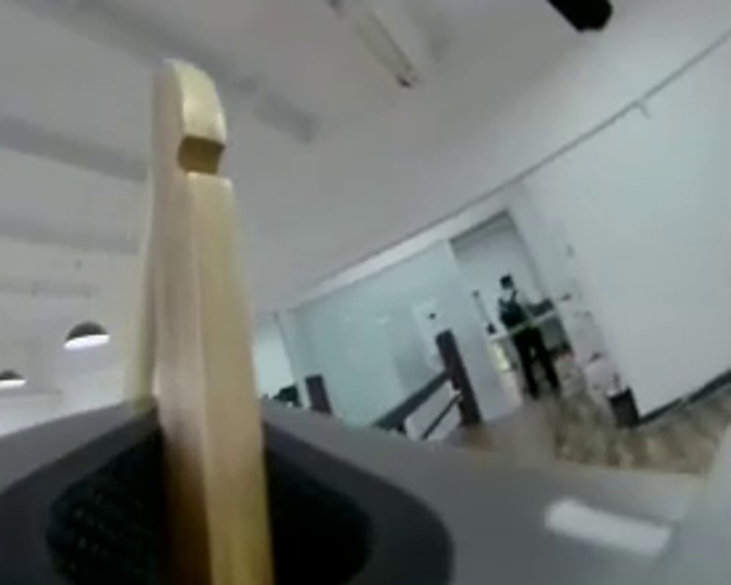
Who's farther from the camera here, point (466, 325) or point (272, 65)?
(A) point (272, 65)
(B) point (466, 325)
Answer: B
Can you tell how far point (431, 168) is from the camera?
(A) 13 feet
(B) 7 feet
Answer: A
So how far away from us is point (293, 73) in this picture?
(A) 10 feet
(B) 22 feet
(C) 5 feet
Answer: A
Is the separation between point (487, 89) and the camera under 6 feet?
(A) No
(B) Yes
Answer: A
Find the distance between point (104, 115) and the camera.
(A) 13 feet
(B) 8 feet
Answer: B
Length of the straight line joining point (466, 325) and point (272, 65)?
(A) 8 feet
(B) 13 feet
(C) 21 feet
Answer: B
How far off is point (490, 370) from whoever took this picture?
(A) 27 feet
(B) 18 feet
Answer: B
